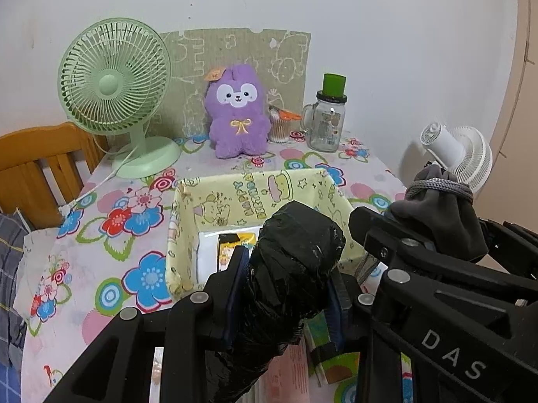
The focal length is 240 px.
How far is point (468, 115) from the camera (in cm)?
79.2
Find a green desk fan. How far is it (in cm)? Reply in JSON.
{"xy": [116, 69], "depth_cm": 27.4}
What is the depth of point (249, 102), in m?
0.495
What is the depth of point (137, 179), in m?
0.435
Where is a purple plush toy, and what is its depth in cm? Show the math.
Location: (235, 98)
Edge pixels: (210, 115), (264, 107)
Size in pixels = √((264 - 210)² + (115 - 107)²) = 55 px
True size ≈ 12.1 cm
Depth = focal length × true size / size in pixels = 240 × 12.1 / 55 = 52.8 cm
